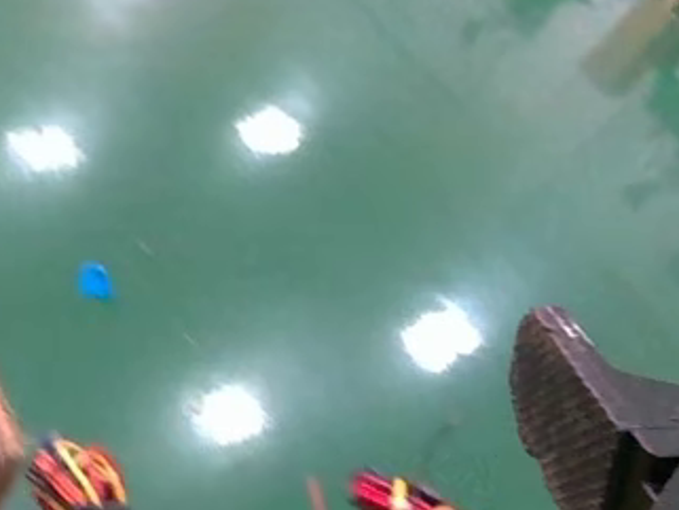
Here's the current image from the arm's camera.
### nearer the camera? the spot at (466, 451) or the spot at (584, 100)
[a] the spot at (466, 451) [b] the spot at (584, 100)
[a]

### Is the camera more than 2 m away from the spot at (574, 64)?
[a] No [b] Yes
[b]

### Distance of the spot at (574, 64) relative to the spot at (180, 130)?
[a] 2.07 m [b] 7.50 m [c] 3.94 m [d] 14.26 m
[a]

### Seen from the camera, which is farther off, the spot at (673, 83) or the spot at (250, 106)?
[a] the spot at (250, 106) [b] the spot at (673, 83)
[b]

### how far between the spot at (673, 83) and the spot at (527, 77)
[a] 0.34 m [b] 1.00 m [c] 0.59 m
[b]

### what is distance of the spot at (527, 77) to the camera
[a] 5.31 m [b] 2.25 m [c] 8.14 m [d] 3.46 m
[d]

### Tell me how far it is between the spot at (466, 451) and the spot at (584, 100).
[a] 1.96 m [b] 1.29 m
[a]

### Say the depth of the spot at (180, 130).
[a] 0.96 m [b] 1.45 m [c] 2.18 m
[c]

